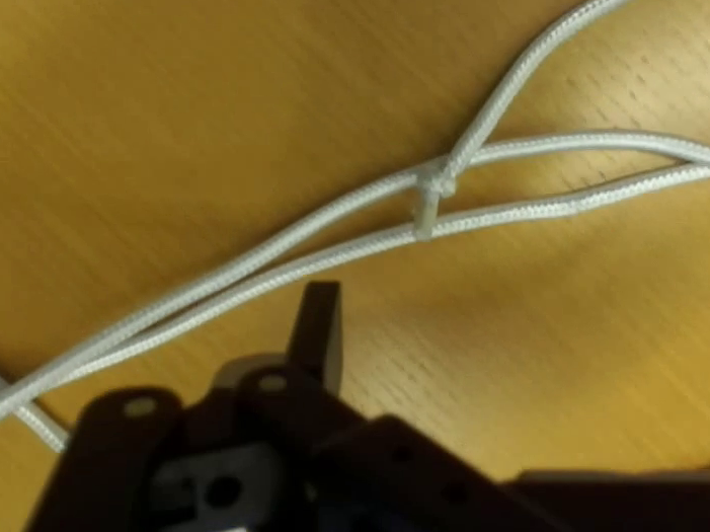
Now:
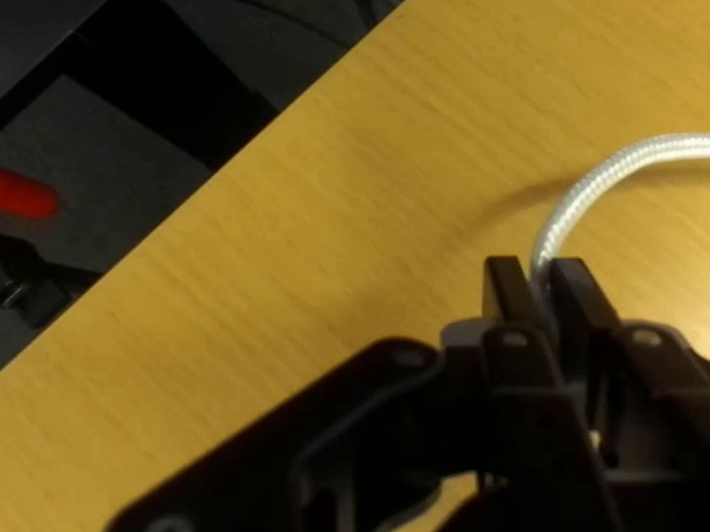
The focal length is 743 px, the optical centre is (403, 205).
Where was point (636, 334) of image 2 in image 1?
on the gripper
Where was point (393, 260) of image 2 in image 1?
out of view
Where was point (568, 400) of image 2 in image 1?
on the gripper
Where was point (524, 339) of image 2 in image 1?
on the gripper
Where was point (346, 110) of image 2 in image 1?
out of view
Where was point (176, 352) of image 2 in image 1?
out of view
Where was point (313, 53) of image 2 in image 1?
out of view
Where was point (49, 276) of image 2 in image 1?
out of view
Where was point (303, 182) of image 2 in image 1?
out of view
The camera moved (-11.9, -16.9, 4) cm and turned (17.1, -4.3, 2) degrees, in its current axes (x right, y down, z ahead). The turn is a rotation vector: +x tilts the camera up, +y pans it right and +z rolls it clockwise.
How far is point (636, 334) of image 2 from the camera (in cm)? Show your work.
In image 1: it moves with the camera, so can't triangulate
Depth by eye ≈ 12.9 cm
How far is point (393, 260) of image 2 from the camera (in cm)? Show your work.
In image 1: out of view, so can't triangulate
Depth by eye ≈ 25.4 cm
